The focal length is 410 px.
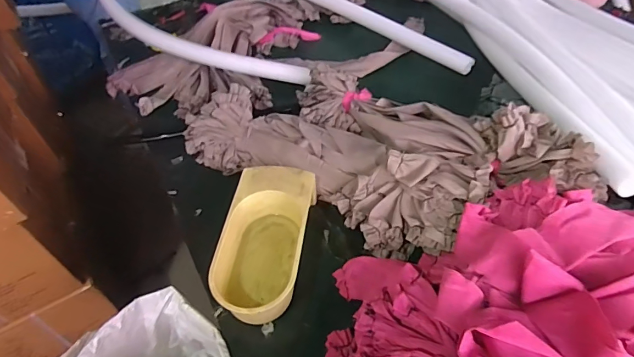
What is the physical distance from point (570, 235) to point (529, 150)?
177 millimetres

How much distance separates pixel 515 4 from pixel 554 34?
14.7 centimetres

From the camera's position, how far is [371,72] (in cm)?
109.2

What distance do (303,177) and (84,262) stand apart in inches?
25.47

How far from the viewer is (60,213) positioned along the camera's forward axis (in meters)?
1.044

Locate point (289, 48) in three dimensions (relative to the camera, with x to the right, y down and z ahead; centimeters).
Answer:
(-7.8, -36.9, 117.3)

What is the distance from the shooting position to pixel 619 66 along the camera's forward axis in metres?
0.855

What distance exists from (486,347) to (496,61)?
72.0cm

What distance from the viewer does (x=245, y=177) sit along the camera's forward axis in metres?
0.791

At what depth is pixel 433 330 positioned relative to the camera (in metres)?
0.592

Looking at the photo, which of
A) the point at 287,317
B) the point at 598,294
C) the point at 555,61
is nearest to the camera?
the point at 598,294

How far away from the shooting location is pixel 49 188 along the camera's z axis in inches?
41.35

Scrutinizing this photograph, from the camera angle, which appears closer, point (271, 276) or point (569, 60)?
point (271, 276)

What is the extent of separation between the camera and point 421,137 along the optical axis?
80.1cm

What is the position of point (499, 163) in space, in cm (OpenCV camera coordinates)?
(33.2, -2.7, 75.4)

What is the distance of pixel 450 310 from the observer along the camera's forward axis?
564mm

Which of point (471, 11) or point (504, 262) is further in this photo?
point (471, 11)

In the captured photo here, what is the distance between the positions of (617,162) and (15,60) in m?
1.367

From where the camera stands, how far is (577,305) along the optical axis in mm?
526

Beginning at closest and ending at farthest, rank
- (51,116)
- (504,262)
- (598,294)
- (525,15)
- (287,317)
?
(598,294) → (504,262) → (287,317) → (525,15) → (51,116)

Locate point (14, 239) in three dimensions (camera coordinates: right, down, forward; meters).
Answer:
(-0.578, 0.117, 0.793)

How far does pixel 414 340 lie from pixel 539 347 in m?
0.159
